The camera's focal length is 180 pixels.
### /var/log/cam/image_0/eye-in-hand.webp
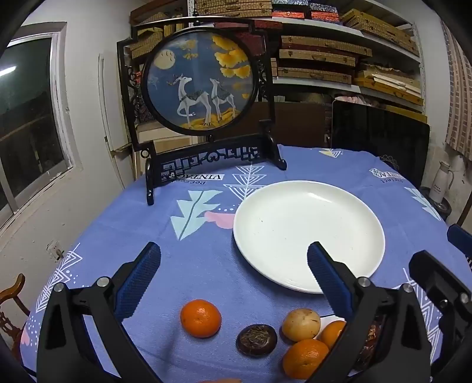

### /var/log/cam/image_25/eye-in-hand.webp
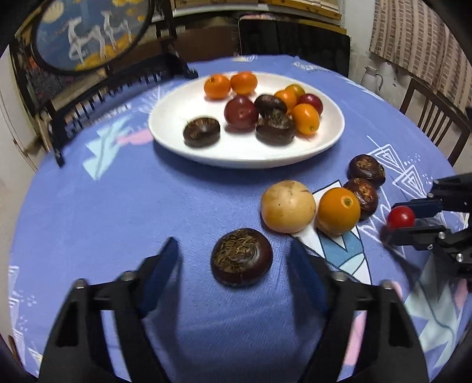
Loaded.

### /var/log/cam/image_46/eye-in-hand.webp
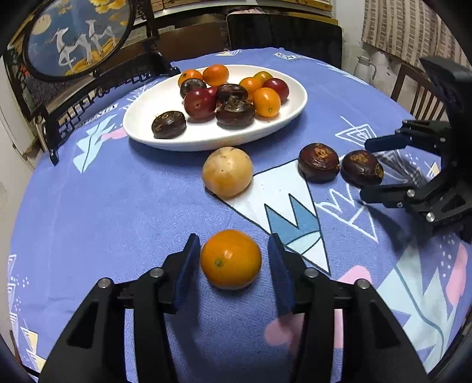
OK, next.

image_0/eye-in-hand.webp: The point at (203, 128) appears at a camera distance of 44.4 centimeters.
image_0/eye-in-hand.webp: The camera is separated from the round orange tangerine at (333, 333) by 11.8 centimeters.
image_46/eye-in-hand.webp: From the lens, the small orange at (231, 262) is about 8.9 centimeters away.
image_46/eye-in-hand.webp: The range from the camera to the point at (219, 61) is 42.5 centimeters.
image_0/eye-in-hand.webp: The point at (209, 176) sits 49.6 centimeters from the camera.
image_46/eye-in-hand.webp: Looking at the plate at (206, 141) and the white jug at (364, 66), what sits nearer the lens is the plate.
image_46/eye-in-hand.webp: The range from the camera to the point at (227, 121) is 18.5 centimeters.
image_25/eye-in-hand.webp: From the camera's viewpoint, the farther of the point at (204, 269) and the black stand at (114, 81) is the black stand at (114, 81).
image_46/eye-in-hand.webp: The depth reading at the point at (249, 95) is 21.9 centimeters.
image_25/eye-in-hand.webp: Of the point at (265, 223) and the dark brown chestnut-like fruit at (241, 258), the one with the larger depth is the point at (265, 223).
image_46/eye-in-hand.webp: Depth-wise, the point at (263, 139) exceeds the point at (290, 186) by 3.7 centimeters.
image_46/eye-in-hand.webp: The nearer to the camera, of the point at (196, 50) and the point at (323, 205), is the point at (323, 205).
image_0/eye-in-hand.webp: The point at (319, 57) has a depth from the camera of 81.5 centimeters.
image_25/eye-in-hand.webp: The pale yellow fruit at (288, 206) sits 11.8 centimeters from the camera.
